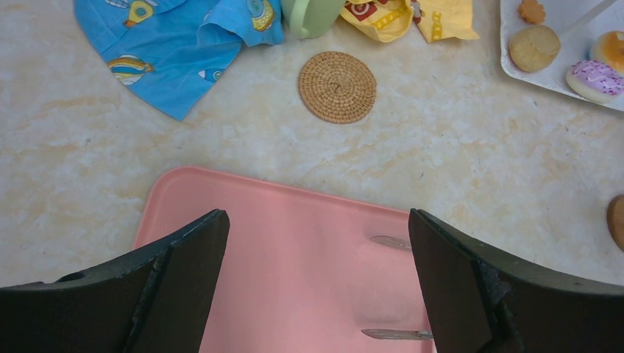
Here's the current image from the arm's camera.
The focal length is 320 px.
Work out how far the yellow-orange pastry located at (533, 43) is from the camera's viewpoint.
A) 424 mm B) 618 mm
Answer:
A) 424 mm
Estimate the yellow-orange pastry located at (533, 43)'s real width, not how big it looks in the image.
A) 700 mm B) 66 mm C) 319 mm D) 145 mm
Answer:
B) 66 mm
